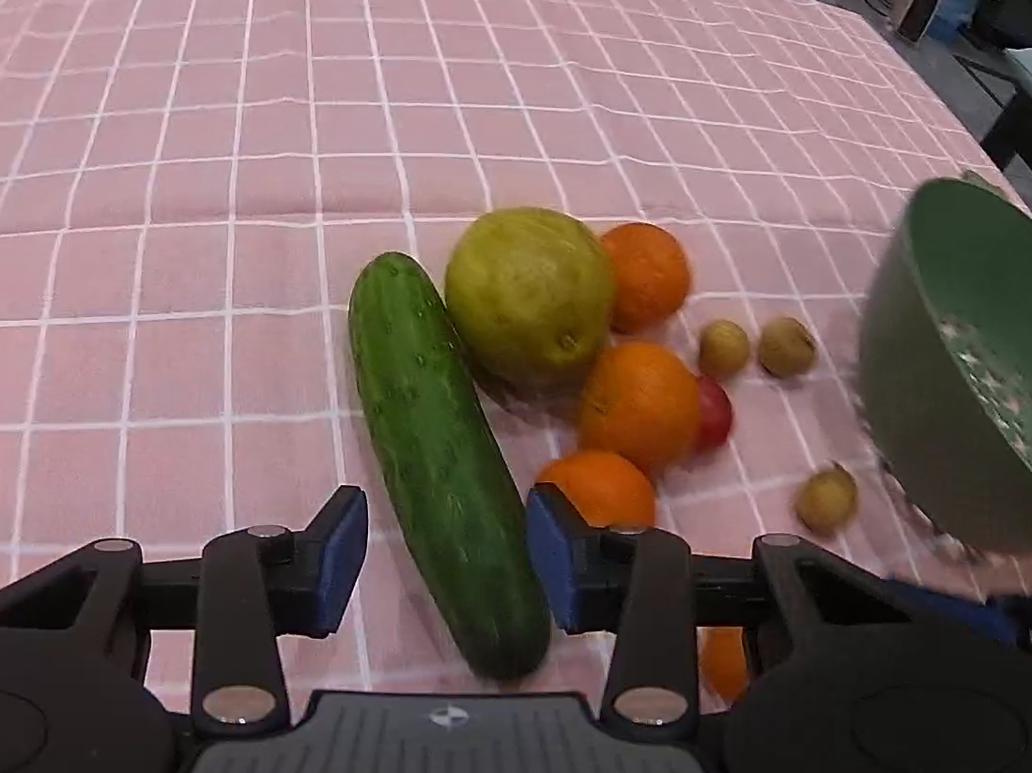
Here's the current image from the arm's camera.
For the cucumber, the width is 3.6 cm.
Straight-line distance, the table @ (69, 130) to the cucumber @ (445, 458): 26.5 cm.
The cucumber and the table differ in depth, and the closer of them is the cucumber.
